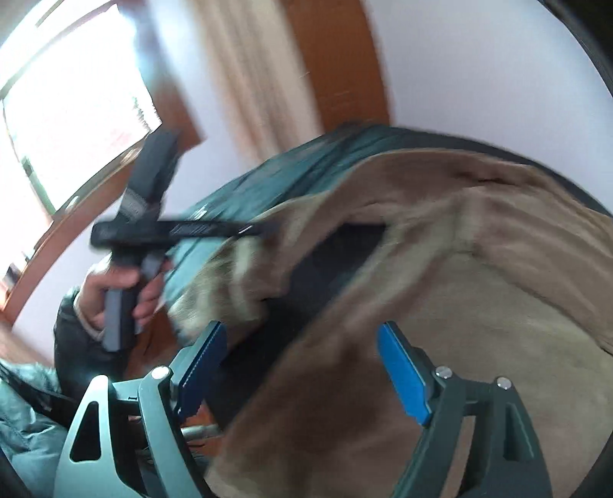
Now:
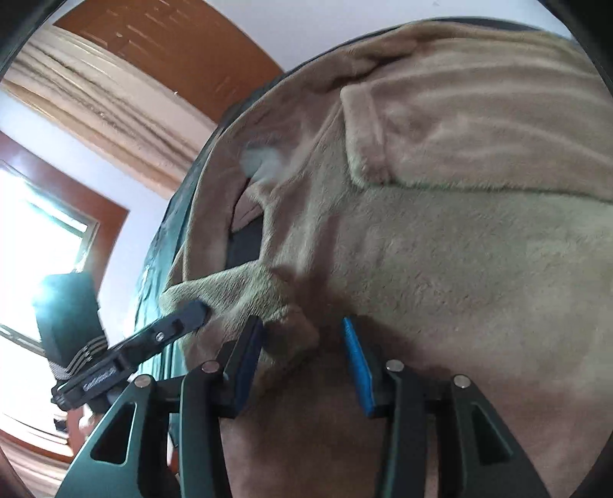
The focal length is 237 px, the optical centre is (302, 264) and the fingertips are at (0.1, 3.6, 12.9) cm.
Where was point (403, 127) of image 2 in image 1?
[493, 230]
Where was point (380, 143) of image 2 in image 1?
[482, 232]
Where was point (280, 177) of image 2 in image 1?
[408, 212]
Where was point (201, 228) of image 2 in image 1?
[328, 211]
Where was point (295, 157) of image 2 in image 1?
[421, 206]
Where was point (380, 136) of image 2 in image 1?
[482, 229]
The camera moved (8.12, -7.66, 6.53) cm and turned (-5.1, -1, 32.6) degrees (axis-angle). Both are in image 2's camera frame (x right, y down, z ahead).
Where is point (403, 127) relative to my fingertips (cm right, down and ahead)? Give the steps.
In image 1: (493, 230)
Lens distortion: too large to triangulate
Estimated depth ~ 13.2 cm
Right of the camera ~ 6.9 cm
Down from the camera ~ -9.5 cm
Offset = (right, down, depth) - fingertips = (6.9, -9.5, 13.2) - (0.1, 3.6, 12.9) = (6.8, -13.1, 0.3) cm
Between the fingers? no
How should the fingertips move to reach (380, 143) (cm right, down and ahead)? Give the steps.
In image 1: (482, 232)
Lens distortion: too large to triangulate
Estimated depth ~ 13.1 cm
Right of the camera ~ 5.0 cm
Down from the camera ~ -7.8 cm
Offset = (right, down, depth) - fingertips = (5.0, -7.8, 13.1) - (0.1, 3.6, 12.9) = (4.9, -11.4, 0.2) cm
Between the fingers? no
